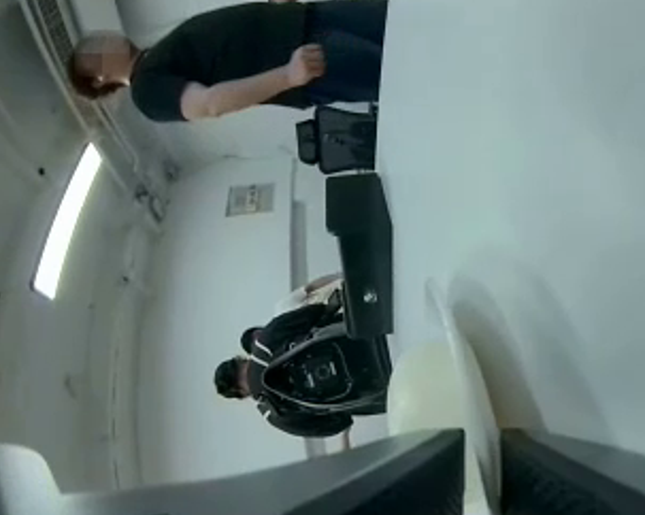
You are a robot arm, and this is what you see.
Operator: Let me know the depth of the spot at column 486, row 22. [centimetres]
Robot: 9.2 centimetres
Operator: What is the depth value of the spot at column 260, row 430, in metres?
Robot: 2.779 metres
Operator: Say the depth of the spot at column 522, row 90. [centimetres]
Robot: 7.5 centimetres
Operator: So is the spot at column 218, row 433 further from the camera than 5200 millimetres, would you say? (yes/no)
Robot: No
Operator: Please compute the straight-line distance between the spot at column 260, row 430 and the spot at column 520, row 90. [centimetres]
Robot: 317.1 centimetres
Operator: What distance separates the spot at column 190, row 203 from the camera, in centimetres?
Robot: 396.4 centimetres
